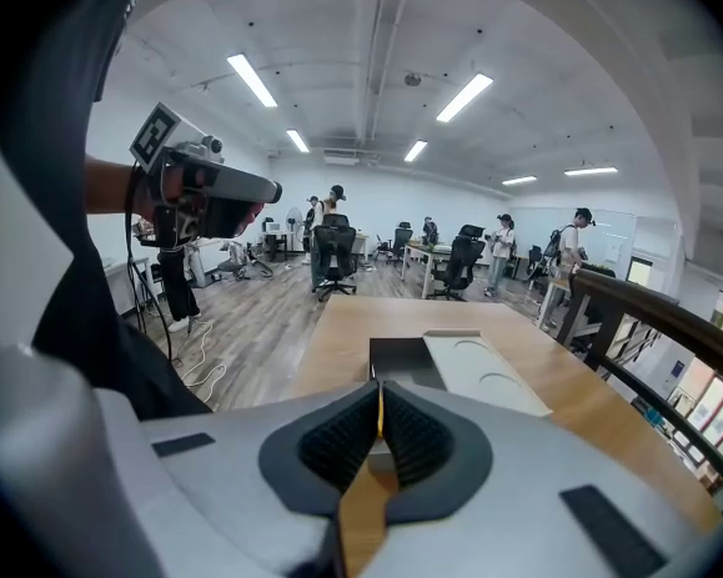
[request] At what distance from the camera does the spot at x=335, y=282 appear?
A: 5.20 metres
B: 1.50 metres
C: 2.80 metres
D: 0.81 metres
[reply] C: 2.80 metres
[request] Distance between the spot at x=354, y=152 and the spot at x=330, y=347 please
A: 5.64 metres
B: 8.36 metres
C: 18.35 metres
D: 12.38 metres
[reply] A: 5.64 metres
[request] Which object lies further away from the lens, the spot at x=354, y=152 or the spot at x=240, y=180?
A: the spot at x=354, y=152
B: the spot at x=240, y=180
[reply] A: the spot at x=354, y=152
